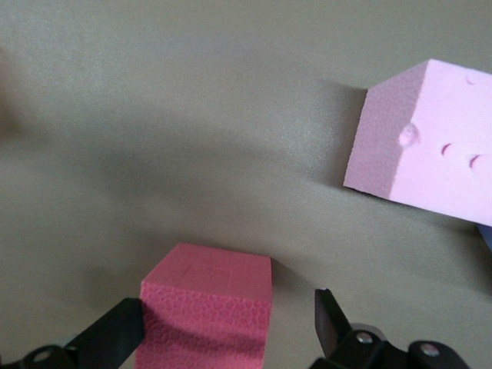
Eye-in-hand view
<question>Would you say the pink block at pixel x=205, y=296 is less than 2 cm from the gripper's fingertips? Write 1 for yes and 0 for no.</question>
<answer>0</answer>
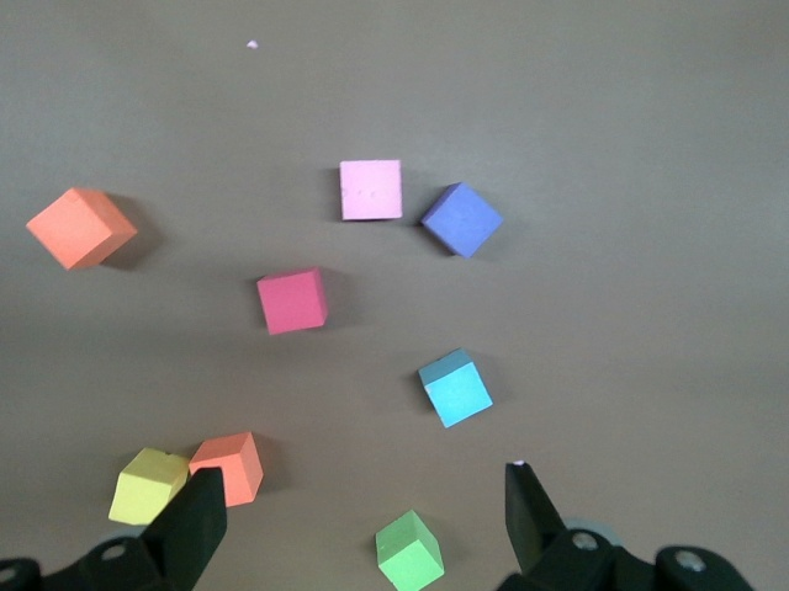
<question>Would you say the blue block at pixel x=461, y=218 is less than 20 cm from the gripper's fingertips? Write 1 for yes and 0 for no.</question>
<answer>0</answer>
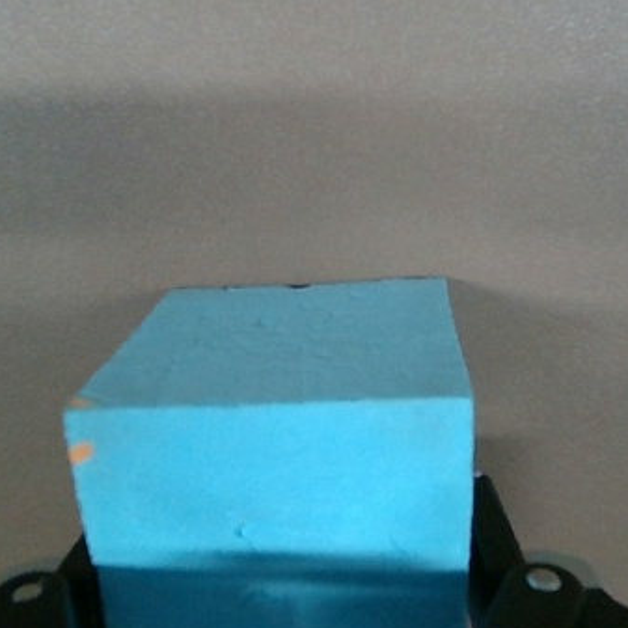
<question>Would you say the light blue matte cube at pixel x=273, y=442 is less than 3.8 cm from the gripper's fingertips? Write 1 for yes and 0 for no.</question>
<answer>0</answer>
